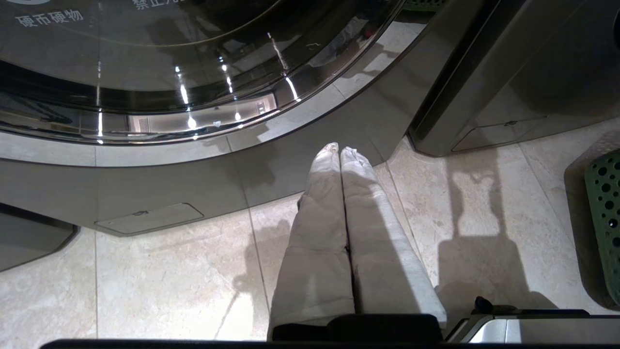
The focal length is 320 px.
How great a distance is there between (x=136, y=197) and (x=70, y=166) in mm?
132

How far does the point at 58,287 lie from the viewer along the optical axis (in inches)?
25.38

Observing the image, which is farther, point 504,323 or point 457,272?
point 457,272

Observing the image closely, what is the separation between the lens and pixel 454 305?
2.081 ft

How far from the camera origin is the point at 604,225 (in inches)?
24.60

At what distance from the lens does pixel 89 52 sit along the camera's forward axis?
0.249m

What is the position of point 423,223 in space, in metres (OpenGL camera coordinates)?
(0.247, -0.101, -0.694)

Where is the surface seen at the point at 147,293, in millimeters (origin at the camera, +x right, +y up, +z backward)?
(-335, -237, -641)

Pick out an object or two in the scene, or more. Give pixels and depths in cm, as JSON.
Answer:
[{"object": "floor", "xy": [169, 280], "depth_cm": 65.0}]

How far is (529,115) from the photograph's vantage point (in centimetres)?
59.8

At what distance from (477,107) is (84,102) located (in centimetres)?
56.0

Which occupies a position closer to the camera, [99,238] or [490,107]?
[490,107]

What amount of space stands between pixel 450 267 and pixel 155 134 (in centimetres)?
60.9

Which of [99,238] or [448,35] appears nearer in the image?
[448,35]

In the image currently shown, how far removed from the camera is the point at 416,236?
2.249 feet

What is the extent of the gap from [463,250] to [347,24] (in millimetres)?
561

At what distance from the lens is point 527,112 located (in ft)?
1.922

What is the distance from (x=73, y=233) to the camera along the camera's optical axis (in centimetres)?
67.9
